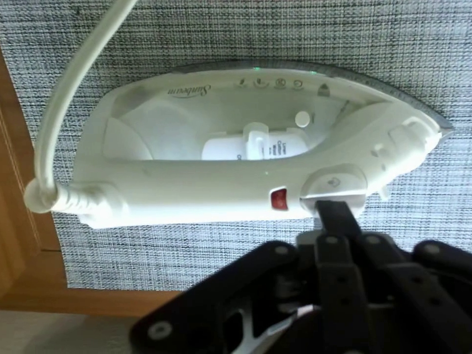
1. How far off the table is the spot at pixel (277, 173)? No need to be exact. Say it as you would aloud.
Eleven centimetres
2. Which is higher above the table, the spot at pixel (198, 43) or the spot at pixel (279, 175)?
The spot at pixel (279, 175)
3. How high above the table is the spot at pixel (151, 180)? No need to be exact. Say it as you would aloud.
Twelve centimetres
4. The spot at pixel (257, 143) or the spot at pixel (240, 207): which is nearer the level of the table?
The spot at pixel (257, 143)
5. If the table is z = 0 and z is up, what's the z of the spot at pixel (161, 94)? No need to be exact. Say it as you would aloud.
Five centimetres
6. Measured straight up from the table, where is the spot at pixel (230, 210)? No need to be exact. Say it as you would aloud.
Twelve centimetres
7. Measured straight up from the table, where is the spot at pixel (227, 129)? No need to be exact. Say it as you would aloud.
Five centimetres
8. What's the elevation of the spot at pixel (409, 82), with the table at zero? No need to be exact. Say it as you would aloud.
Zero centimetres
